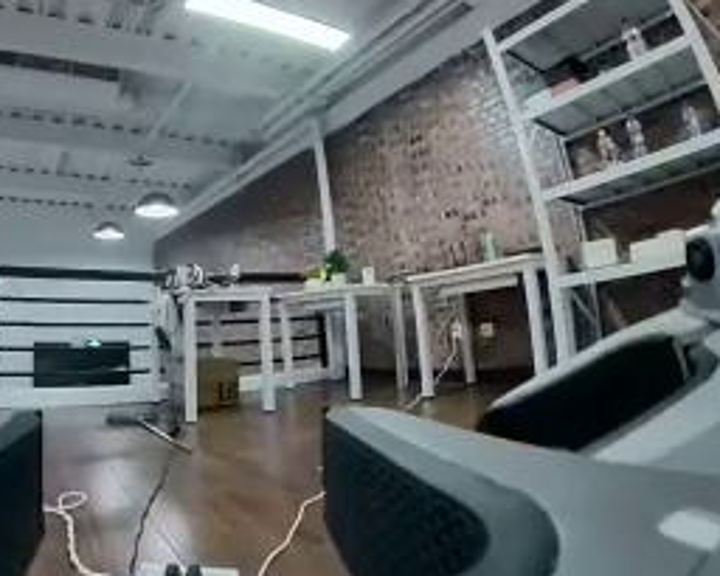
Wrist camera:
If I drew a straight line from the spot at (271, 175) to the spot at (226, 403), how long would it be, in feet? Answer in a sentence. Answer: The Euclidean distance from the spot at (271, 175) to the spot at (226, 403) measures 10.1 ft.
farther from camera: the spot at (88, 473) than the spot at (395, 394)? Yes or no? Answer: No
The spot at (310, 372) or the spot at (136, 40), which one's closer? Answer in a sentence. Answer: Between the spot at (310, 372) and the spot at (136, 40), the nearer to the camera turns out to be the spot at (136, 40).
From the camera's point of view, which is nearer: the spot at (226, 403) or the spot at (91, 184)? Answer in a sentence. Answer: Comparing how far the spot at (226, 403) and the spot at (91, 184) are from the camera, the nearer is the spot at (226, 403).
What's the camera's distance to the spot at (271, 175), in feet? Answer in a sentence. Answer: By my estimate, the spot at (271, 175) is 16.3 ft from the camera.
